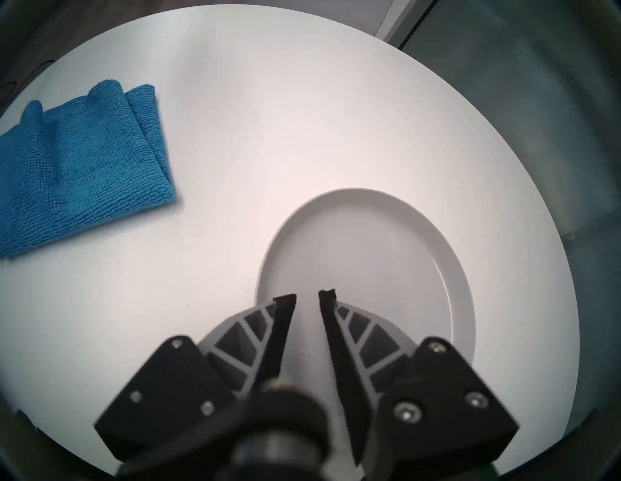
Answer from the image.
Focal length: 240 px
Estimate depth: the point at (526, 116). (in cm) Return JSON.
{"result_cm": 52}

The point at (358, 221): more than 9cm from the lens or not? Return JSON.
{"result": true}

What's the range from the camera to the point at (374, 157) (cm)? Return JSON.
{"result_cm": 24}

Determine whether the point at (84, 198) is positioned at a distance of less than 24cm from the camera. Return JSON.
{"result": true}

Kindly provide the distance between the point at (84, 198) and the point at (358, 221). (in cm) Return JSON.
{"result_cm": 19}

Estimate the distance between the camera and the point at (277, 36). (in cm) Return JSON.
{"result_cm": 27}

